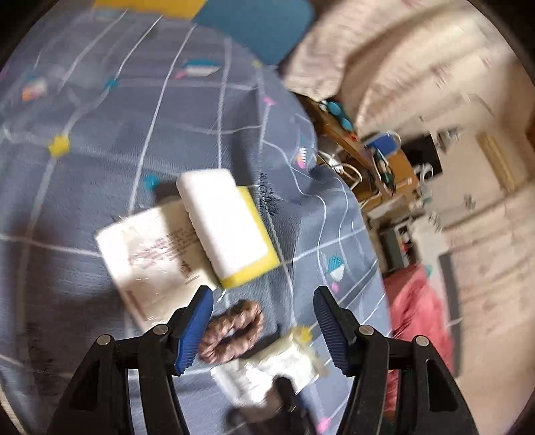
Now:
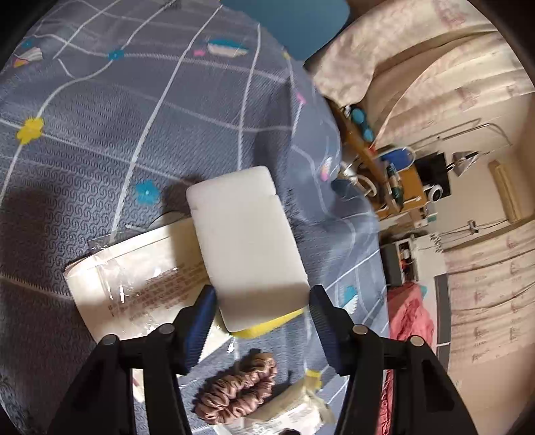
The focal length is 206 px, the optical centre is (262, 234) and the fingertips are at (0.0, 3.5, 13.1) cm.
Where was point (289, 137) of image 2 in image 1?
[258, 133]
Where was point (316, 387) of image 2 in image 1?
[306, 340]
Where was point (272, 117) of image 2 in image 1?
[244, 119]
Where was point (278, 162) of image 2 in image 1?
[250, 153]
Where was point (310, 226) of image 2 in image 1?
[284, 202]
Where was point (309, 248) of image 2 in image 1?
[284, 218]
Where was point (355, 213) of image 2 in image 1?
[328, 190]
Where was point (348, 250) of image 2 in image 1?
[322, 220]
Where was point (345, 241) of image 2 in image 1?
[317, 211]
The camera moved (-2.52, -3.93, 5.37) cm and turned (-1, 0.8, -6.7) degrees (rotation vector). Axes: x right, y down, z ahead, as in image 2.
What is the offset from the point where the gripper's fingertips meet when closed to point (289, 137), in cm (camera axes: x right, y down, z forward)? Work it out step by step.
In image 1: (258, 133)
Lens distortion: small
Corrected for the turn = (258, 133) rotated by (1, -0.8, 6.7) degrees = (267, 129)
Shift in x = 267 - 289 = -22 px
Pixels from centre = 267 - 262 = 5 px
Depth = (focal length * move right - pixels from centre * move ahead) / shift = (206 * (-2.52) - 5 * 5.37) / (-22) = (-519.12 - 26.85) / (-22) = -545.97 / (-22) = 24.8 cm
Right of the camera ≈ 3.5 cm
Down from the camera ≈ -12.8 cm
From the fingertips = (right, down, depth) - fingertips = (3.5, -12.8, 24.8) - (0.0, 3.5, 13.1) = (3.5, -16.3, 11.7) cm
Would the fingertips close on that exact spot? no
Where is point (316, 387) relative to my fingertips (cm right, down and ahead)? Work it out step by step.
In image 1: (306, 340)
Lens distortion: too large to triangulate
Depth by eye ≈ 17.5 cm
Right of the camera ≈ 5.9 cm
Down from the camera ≈ 16.9 cm
From the fingertips = (right, down, depth) - fingertips = (5.9, 16.9, 17.5) - (0.0, 3.5, 13.1) = (5.9, 13.4, 4.4) cm
Would the fingertips close on that exact spot? no
